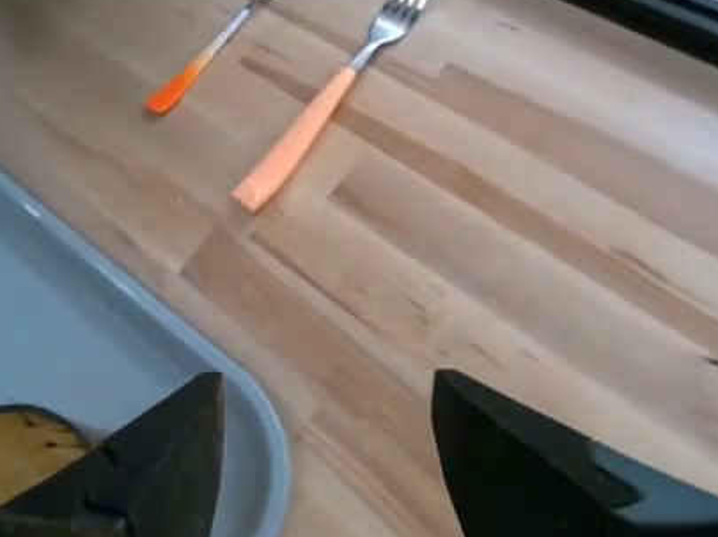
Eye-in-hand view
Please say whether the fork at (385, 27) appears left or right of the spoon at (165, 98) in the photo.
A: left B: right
B: right

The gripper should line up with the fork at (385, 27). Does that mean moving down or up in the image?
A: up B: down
A: up

